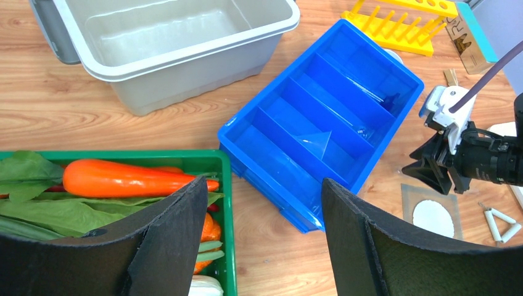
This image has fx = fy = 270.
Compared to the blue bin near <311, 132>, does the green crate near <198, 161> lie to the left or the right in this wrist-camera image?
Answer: left
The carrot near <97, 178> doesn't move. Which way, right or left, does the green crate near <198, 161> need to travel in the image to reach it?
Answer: left
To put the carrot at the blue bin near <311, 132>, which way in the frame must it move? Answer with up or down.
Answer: up
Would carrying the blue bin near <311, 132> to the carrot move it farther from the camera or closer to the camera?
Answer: closer
